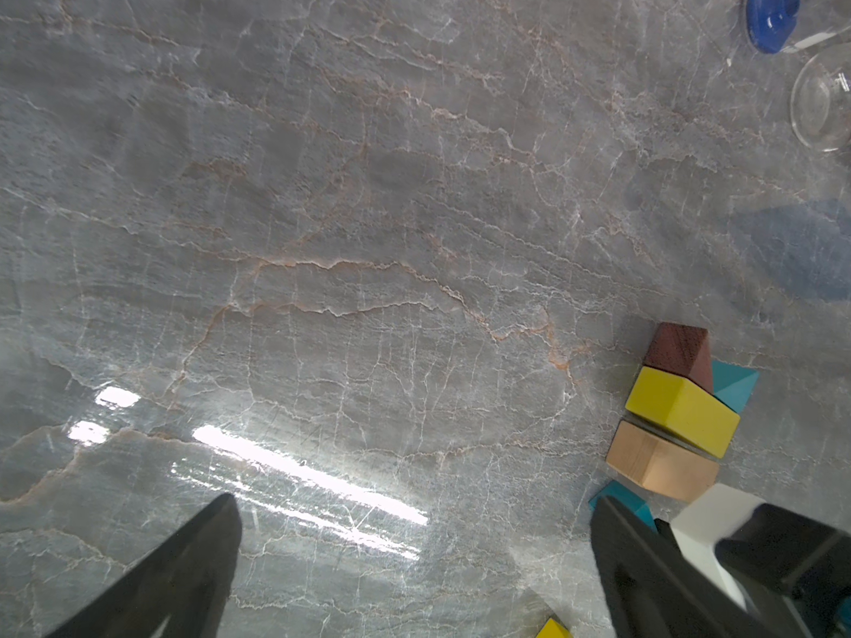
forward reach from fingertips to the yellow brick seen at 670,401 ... 107 millimetres
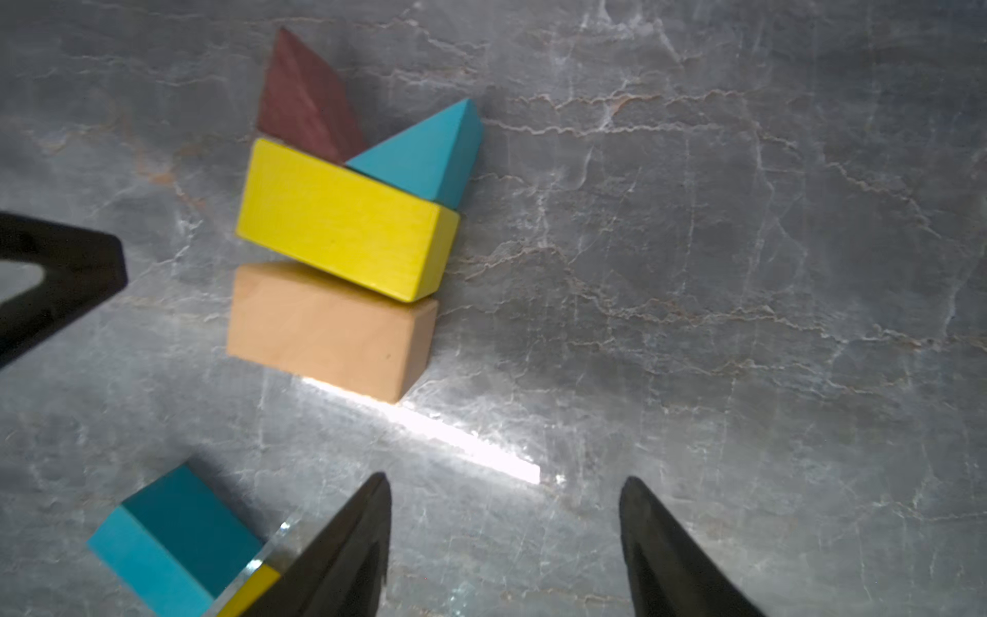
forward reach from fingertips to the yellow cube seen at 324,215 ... 42 millimetres
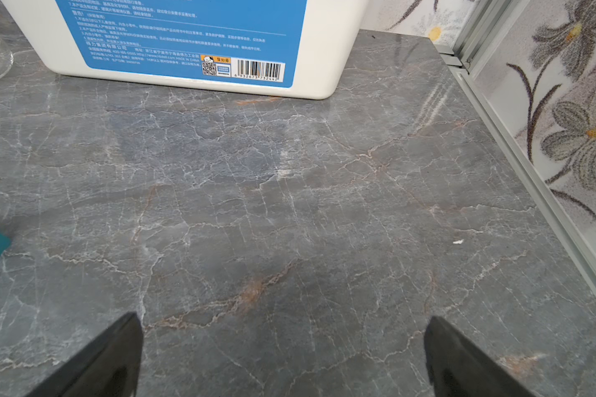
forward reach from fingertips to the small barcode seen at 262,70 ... 200 millimetres
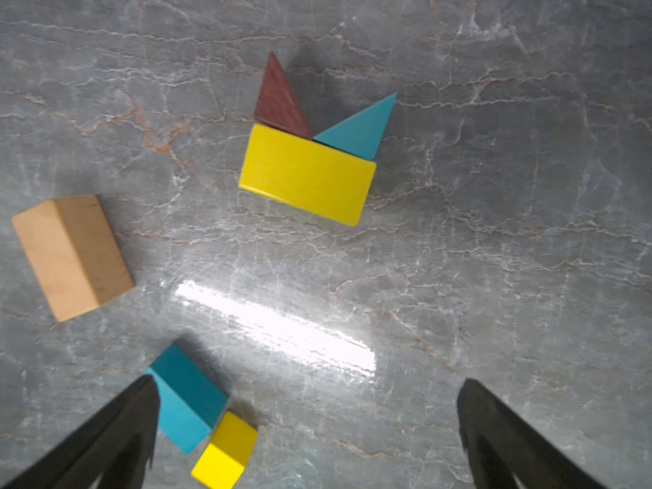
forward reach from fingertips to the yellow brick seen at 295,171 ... 72 millimetres
